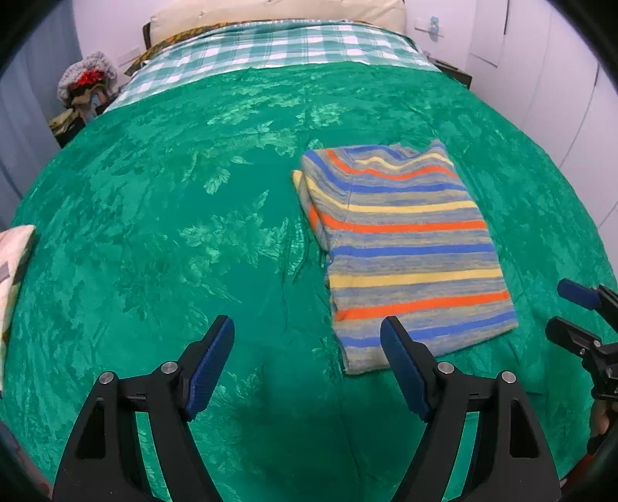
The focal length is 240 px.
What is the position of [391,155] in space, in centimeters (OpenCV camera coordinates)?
(11.8, -13.7, 29.2)

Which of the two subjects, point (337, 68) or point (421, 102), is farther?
point (337, 68)

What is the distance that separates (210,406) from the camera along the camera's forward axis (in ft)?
0.50

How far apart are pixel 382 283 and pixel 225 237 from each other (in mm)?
164

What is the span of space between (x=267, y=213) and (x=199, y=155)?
0.621 feet

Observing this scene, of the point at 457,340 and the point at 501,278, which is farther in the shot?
the point at 501,278

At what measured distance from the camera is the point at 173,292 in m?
0.21

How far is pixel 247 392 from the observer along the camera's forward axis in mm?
161

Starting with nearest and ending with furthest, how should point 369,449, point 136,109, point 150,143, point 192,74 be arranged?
point 369,449 → point 150,143 → point 136,109 → point 192,74

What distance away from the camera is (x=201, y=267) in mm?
223

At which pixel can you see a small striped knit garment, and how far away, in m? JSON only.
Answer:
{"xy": [406, 247], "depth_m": 0.223}

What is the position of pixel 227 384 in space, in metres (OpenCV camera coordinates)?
(-0.063, 0.104, 0.164)

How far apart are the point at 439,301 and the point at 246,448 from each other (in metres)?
0.21

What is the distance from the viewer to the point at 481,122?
1.374ft

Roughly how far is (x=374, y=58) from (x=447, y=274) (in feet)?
3.49

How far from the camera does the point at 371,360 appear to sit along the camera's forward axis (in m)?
0.17

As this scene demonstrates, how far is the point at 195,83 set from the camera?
65.8 cm

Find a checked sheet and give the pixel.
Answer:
[270, 46]

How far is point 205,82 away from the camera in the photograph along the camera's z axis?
640 mm

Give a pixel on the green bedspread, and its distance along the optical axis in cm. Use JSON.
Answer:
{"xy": [174, 231], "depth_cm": 24.9}
